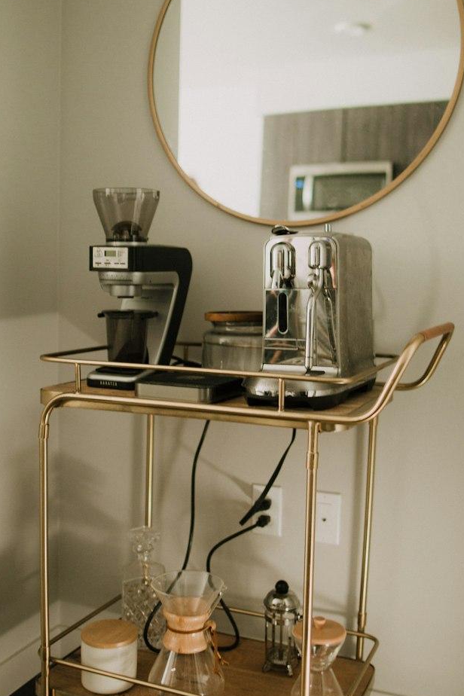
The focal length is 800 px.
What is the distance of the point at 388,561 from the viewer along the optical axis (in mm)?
1618

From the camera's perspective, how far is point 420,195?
5.05 ft

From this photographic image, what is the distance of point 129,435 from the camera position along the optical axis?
1.83 m

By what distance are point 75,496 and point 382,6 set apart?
1253 millimetres

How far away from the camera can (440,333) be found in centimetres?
133

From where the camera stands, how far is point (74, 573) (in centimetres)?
191

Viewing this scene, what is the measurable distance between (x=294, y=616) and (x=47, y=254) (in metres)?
0.95

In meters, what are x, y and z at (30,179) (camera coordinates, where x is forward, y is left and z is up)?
(1.76, 0.45, 0.37)

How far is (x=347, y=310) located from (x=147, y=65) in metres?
0.80

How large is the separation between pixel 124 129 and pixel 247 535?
93 centimetres

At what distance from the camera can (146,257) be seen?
1.37 m

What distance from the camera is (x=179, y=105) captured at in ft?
5.60

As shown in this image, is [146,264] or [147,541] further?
[147,541]

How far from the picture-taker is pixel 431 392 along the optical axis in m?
1.56

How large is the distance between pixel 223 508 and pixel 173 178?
727mm

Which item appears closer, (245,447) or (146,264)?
(146,264)

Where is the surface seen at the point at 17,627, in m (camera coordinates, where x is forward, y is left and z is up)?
(1.79, 0.48, -0.63)

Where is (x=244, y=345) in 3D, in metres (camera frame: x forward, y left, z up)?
(1.40, -0.02, 0.00)

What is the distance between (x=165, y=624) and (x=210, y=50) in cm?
118

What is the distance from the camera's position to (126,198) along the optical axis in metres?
1.47
